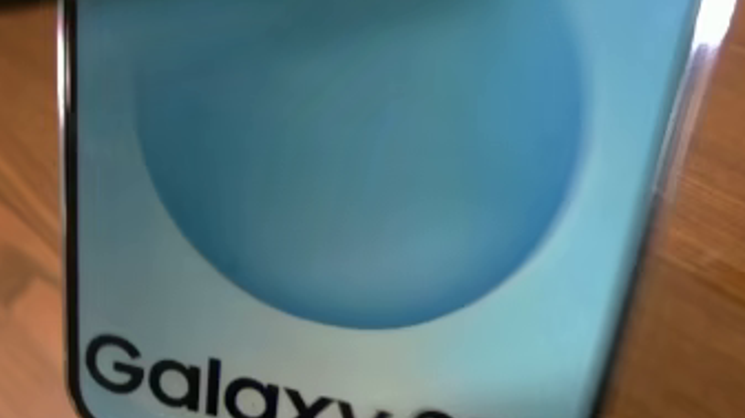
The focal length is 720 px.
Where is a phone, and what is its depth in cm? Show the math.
Position in the image: (376, 127)
Endpoints: (64, 52), (656, 201)
Size in pixels = √((656 − 64)² + (201 − 52)²) = 610 px
True size ≈ 7.1 cm
Distance from the camera = focal length × true size ÷ size in pixels = 720 × 7.1 ÷ 610 = 8.4 cm
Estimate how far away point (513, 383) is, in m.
0.087
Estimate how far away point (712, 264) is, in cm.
34.0
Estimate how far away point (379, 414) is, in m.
0.091
